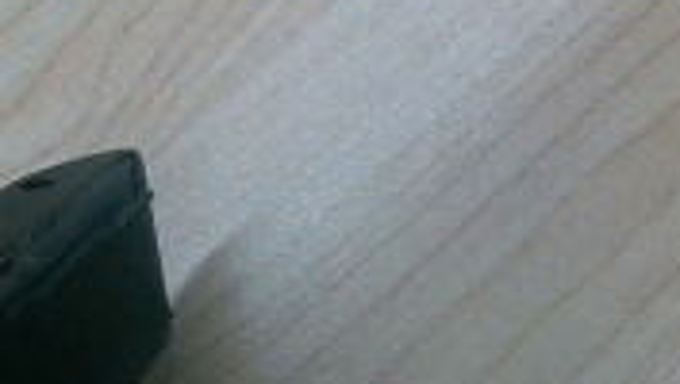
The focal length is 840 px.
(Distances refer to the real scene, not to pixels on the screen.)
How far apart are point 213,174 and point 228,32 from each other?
0.021 m

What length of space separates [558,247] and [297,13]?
0.048 m

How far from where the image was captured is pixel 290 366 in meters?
0.096

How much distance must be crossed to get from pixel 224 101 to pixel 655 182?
0.055m

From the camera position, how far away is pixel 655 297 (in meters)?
0.091

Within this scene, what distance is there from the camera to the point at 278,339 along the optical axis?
0.321 ft

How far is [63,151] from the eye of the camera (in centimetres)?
11.3

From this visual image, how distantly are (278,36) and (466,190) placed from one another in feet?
0.110

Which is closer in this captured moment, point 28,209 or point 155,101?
point 28,209

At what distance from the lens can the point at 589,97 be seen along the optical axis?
0.337 ft

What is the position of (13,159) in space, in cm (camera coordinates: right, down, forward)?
(-4.0, -0.4, 11.3)

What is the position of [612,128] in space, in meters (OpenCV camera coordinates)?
(0.034, -0.008, 0.100)

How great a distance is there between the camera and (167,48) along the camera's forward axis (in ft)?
0.381

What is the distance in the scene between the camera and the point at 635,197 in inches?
3.79

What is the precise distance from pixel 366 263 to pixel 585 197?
2.7 cm

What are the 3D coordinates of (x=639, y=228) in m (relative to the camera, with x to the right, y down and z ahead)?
(0.036, 0.004, 0.095)

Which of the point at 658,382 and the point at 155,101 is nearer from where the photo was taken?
the point at 658,382

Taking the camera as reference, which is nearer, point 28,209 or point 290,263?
point 28,209

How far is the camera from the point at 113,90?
115 millimetres

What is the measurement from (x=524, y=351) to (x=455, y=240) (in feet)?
0.051

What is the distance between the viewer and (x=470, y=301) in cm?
9.5
